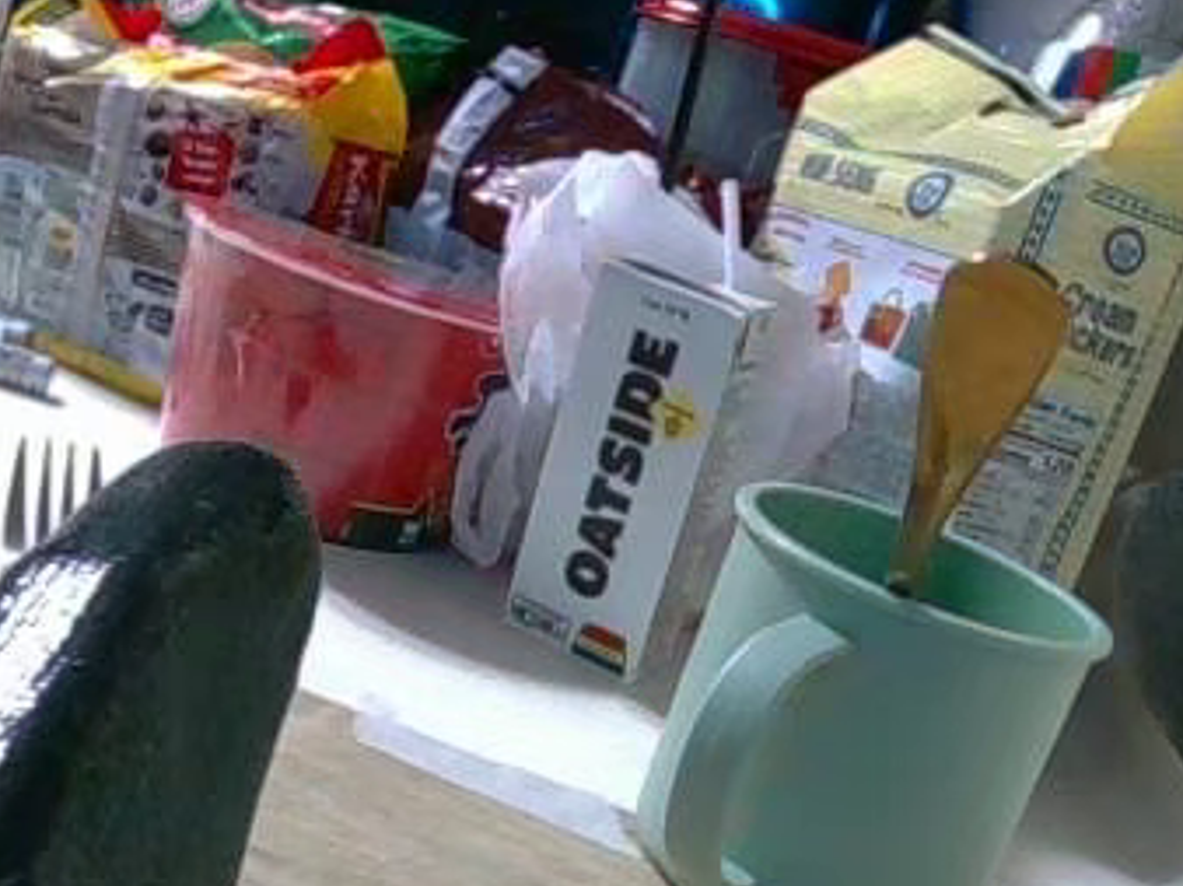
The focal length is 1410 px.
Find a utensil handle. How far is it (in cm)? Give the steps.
Location: (785, 656)
Opposite edges: (692, 875), (800, 613)
Span in pixels = √((800 − 692)² + (875 − 613)²) = 283 px
Actual span ≈ 5.3 cm
Depth = focal length × actual span ÷ span in pixels = 1410 × 5.3 ÷ 283 = 26.4 cm
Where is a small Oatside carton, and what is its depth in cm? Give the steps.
Location: (635, 485)
Opposite edges: (588, 656), (695, 286)
Span in pixels = √((695 − 588)² + (656 − 286)²) = 385 px
Actual span ≈ 11.5 cm
Depth = focal length × actual span ÷ span in pixels = 1410 × 11.5 ÷ 385 = 42.1 cm
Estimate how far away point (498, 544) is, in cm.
43.9
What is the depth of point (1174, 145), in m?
0.413
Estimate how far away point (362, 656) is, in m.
0.366
